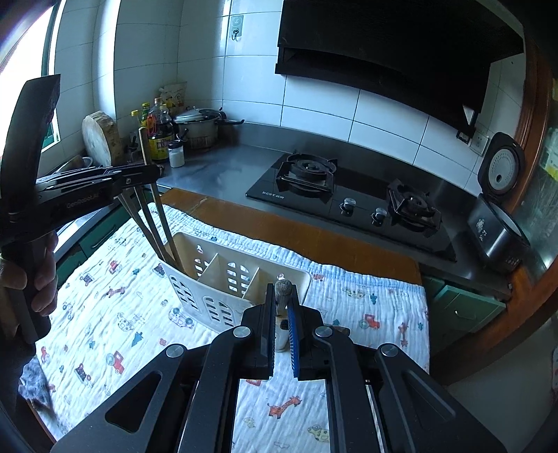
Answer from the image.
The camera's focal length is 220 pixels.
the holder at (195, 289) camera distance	0.24m
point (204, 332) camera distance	0.32m
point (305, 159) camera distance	0.82m
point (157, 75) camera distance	0.74m
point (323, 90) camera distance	0.76m
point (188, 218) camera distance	0.53m
